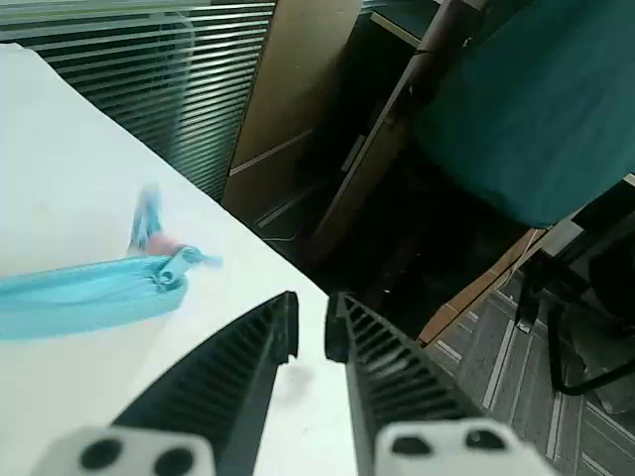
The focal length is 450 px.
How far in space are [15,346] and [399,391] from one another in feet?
1.289

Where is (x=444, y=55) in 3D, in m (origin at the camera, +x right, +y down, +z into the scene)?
(0.305, -0.478, 1.166)

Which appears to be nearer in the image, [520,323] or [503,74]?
[503,74]

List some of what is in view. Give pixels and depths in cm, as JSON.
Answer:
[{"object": "green chair", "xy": [540, 110], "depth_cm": 85.3}]

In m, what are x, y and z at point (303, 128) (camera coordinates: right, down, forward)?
(-0.091, -0.408, 1.649)

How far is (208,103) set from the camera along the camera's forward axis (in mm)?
1113

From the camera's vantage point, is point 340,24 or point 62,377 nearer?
point 62,377

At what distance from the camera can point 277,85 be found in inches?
51.28

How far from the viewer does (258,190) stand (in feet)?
5.491

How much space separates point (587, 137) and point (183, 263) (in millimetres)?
779

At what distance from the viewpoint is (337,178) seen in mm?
2258

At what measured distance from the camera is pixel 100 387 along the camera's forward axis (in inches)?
14.86

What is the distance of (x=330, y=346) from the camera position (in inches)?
5.08

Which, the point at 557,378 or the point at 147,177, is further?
the point at 557,378

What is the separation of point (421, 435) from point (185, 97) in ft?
3.537

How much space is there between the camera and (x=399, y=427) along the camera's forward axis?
0.084m

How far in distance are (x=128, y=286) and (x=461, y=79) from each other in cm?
77.2

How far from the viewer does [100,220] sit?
494mm
